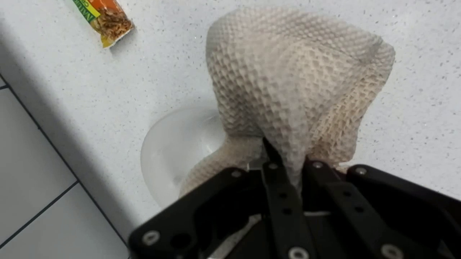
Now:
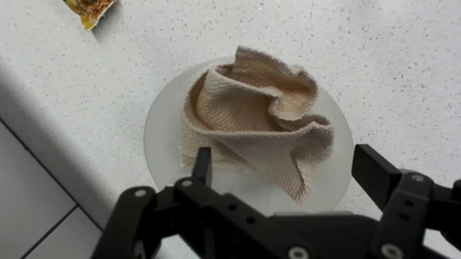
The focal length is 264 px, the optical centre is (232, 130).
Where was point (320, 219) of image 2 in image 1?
on the gripper
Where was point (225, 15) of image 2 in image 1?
hidden
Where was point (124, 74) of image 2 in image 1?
[131, 85]
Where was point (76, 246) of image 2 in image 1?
[74, 217]
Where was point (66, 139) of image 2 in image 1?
[75, 127]
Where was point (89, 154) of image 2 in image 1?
[94, 142]
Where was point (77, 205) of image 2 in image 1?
[77, 181]
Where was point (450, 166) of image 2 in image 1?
hidden
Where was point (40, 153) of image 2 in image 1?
[51, 133]
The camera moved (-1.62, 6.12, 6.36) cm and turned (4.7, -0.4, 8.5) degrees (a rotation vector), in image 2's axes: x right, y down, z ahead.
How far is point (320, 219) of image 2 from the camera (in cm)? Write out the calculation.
In image 1: it moves with the camera, so can't triangulate
Estimated depth ~ 9.5 cm
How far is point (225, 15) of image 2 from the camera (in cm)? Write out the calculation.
In image 1: hidden, so can't triangulate
Estimated depth ~ 29.5 cm
